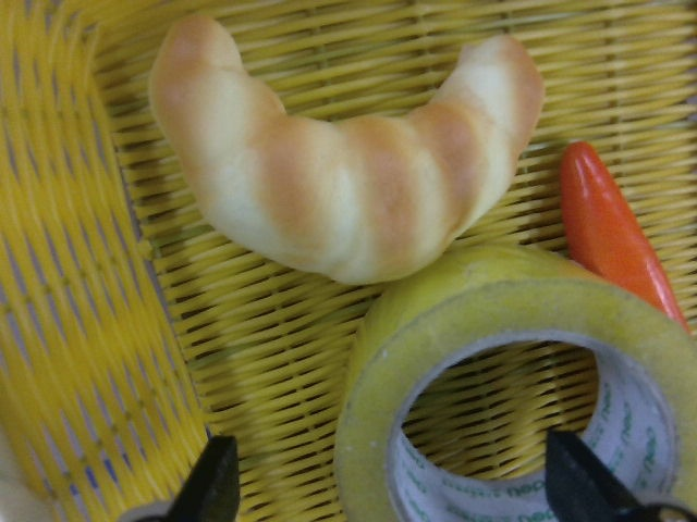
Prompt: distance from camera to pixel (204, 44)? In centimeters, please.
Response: 13.7 cm

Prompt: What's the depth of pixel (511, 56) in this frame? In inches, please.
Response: 6.0 in

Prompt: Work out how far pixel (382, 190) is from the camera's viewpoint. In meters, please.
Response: 0.137 m

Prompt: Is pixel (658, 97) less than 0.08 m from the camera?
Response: Nope

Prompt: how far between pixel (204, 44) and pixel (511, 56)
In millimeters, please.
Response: 89 mm

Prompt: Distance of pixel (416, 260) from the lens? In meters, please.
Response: 0.147 m

